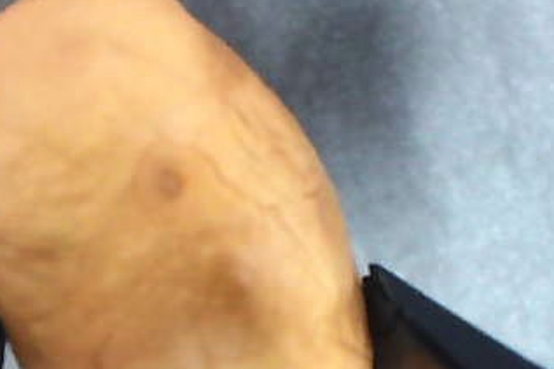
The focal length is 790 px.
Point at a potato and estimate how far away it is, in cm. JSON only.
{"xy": [140, 203], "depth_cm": 10.2}
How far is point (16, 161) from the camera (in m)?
0.101
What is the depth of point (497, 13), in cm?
17.0
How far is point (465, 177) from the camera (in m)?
0.172
